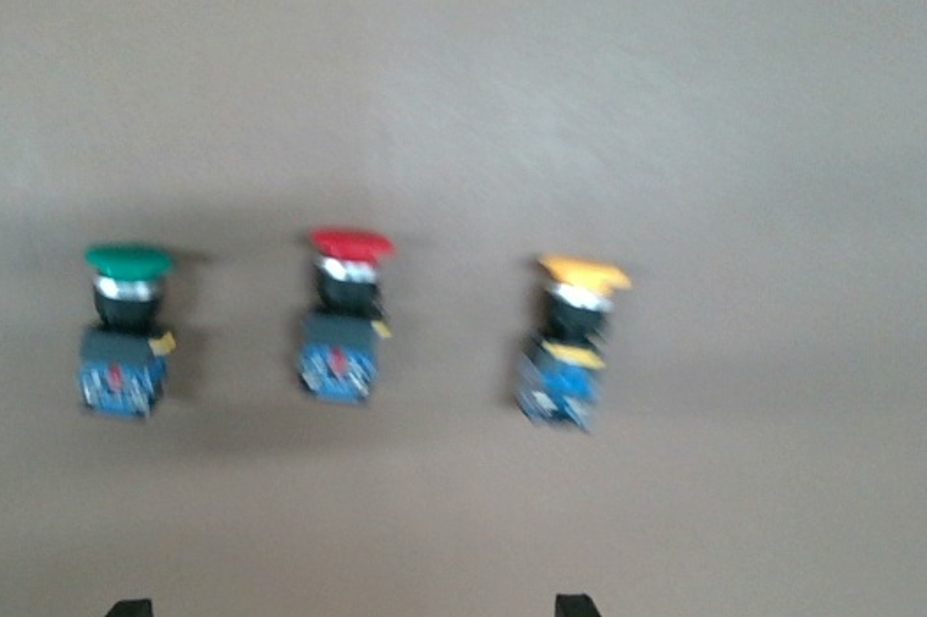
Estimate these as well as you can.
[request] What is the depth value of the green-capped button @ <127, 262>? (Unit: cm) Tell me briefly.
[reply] Approximately 30.6cm.
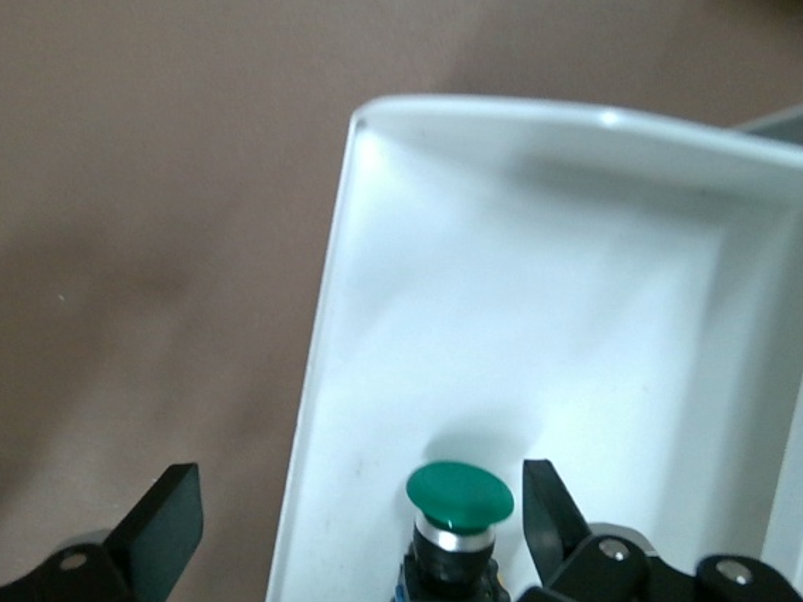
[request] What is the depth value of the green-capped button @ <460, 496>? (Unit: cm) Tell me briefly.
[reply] Approximately 18.7cm.
